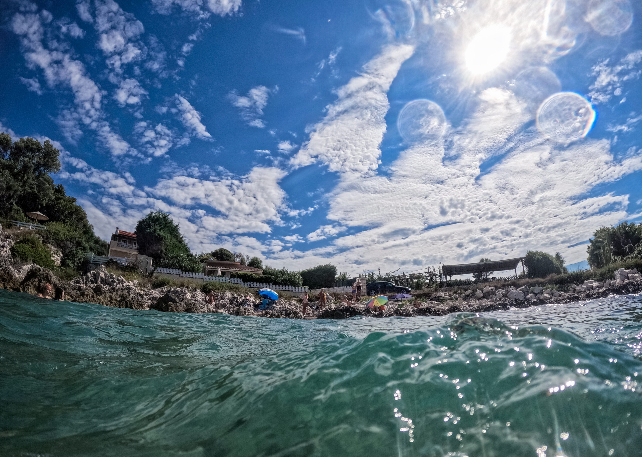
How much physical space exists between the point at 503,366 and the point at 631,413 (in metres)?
0.75

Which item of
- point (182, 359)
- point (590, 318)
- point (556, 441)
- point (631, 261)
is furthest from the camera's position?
point (631, 261)

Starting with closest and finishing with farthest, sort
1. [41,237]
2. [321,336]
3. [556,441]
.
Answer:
[556,441], [321,336], [41,237]

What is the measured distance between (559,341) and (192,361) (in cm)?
439

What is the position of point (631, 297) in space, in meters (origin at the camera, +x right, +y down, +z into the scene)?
(12.29, 2.72, 12.20)

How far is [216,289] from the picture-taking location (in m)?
22.6

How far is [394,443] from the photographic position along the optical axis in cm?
189

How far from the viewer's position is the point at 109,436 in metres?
2.29

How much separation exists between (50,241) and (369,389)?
93.2 feet

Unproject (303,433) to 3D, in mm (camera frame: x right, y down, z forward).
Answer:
(-118, 1389, 2090)

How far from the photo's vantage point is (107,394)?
3.12 m

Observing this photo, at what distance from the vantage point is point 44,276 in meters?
13.4

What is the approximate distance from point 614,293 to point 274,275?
23.8 metres

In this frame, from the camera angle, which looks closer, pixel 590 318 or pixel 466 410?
pixel 466 410

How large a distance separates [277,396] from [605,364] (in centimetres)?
257

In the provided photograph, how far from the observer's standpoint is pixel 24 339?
5.40 metres

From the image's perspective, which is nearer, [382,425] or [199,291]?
[382,425]

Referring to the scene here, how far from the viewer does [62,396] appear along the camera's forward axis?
9.91ft

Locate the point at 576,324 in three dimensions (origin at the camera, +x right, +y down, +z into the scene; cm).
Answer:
(564, 212, 681)

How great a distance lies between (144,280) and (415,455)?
76.5ft

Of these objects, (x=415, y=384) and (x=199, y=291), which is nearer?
(x=415, y=384)

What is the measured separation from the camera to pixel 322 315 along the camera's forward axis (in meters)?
15.1

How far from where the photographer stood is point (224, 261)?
40500mm
